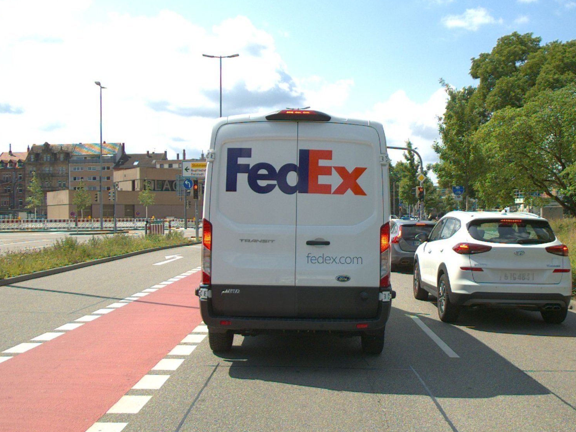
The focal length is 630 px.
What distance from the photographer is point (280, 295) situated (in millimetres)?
6205

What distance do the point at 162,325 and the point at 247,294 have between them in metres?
3.11

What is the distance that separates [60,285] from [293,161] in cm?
925

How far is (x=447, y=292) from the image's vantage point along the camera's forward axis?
9.34 m

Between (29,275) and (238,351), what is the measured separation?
969 cm

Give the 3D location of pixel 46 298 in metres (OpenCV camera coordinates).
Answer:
(-4.38, 1.43, 11.64)

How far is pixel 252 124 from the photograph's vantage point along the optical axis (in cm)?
639

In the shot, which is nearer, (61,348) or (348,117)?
(348,117)

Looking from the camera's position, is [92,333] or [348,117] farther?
[92,333]

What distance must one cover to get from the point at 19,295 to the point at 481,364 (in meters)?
8.96

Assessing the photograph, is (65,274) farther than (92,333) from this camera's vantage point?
Yes

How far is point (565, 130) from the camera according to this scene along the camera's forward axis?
3598 centimetres

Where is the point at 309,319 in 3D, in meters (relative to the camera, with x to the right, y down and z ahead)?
(0.21, 0.97, 6.18)

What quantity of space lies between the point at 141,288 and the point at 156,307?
2.74 meters

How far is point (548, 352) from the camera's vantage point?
24.0ft

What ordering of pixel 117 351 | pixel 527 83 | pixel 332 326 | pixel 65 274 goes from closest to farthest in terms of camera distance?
1. pixel 332 326
2. pixel 117 351
3. pixel 65 274
4. pixel 527 83

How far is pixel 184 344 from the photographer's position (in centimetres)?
764

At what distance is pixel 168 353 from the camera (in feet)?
23.3

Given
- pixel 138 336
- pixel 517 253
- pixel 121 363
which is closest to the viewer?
pixel 121 363

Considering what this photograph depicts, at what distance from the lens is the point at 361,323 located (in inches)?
238

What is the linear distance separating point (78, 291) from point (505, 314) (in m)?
8.14

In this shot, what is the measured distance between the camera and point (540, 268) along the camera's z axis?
871cm

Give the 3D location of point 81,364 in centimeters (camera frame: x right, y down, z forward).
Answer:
(-211, 145, 656)
